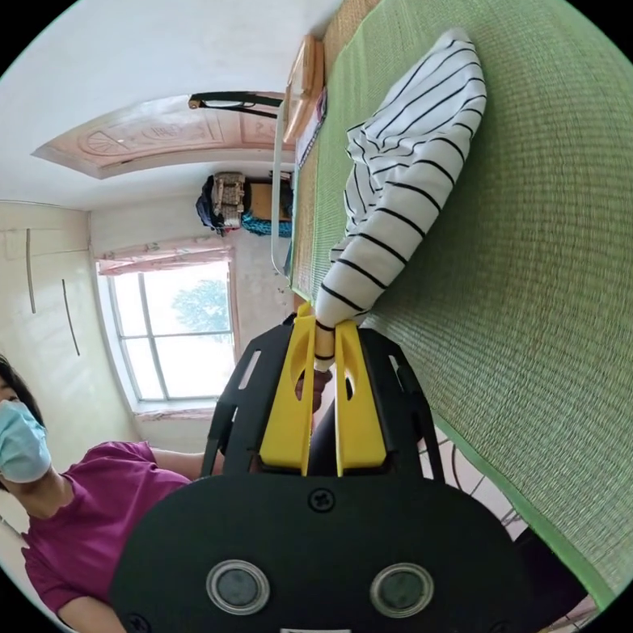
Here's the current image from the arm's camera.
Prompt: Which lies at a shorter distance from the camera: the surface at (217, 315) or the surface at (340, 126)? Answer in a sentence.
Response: Of the surface at (217, 315) and the surface at (340, 126), the lower depth value goes to the surface at (340, 126).

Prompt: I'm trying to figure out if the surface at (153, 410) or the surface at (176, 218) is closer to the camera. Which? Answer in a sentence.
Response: For the surface at (153, 410) versus the surface at (176, 218), closer to the camera is the surface at (176, 218).

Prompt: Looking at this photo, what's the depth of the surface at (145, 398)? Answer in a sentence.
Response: The distance from the camera to the surface at (145, 398) comes out to 12.5 ft.

